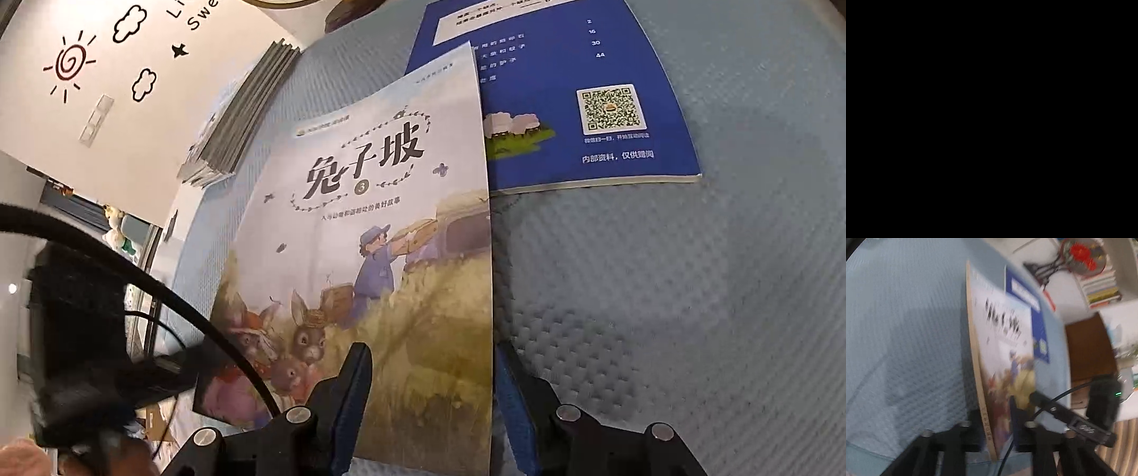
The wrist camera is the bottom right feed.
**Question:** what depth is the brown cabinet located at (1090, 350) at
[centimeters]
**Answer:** 50.2

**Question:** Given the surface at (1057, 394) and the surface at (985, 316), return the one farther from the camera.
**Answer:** surface at (1057, 394)

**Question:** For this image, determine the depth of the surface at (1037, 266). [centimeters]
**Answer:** 41.7

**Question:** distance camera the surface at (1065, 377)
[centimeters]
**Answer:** 38.4

